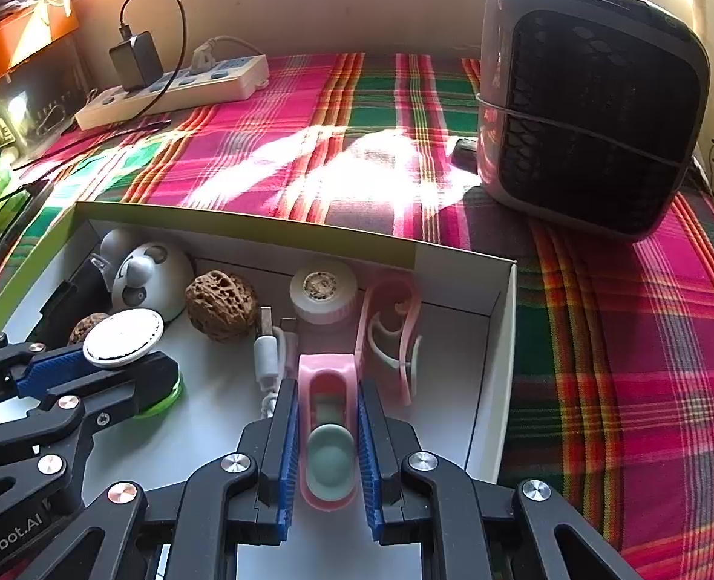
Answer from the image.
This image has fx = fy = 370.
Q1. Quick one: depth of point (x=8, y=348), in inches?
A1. 3.8 inches

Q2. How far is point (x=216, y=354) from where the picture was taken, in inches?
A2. 5.8 inches

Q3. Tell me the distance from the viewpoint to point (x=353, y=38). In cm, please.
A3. 39.3 centimetres

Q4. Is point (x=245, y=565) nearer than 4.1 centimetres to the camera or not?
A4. nope

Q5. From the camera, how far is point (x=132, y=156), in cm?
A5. 27.0 centimetres

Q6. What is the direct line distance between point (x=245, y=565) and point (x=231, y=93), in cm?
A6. 36.4 centimetres

